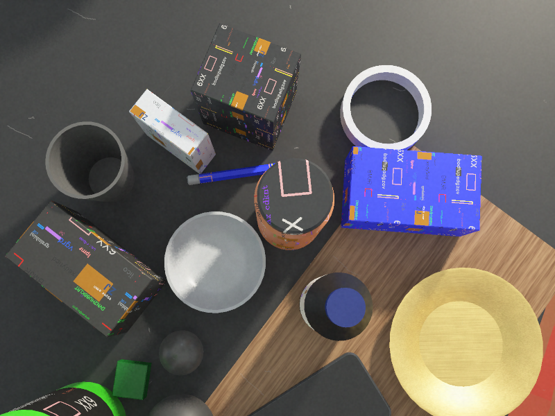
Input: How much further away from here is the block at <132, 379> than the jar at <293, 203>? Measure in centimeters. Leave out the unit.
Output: 10.7
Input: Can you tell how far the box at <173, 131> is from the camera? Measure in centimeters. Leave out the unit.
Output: 57.2
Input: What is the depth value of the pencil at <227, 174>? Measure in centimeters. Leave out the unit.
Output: 64.7
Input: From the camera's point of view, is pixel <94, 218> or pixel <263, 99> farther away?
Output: pixel <94, 218>
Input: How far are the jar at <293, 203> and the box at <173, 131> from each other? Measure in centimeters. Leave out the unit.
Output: 14.6
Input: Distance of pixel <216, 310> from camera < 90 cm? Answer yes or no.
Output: yes
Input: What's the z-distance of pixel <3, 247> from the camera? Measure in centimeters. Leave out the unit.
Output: 64.3
